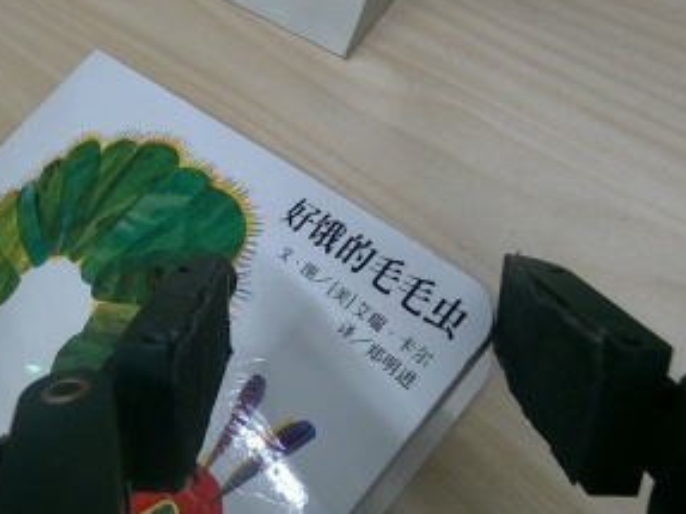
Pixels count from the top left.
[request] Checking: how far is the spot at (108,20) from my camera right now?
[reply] 21.9 cm
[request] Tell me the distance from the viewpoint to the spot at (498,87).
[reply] 18.5 cm
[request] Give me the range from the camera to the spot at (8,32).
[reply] 22.6 cm
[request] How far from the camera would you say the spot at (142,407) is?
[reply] 6.7 cm
